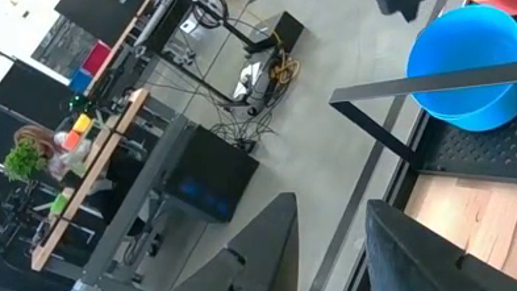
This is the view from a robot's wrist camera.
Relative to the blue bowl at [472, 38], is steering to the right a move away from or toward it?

toward

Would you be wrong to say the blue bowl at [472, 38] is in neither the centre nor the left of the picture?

no

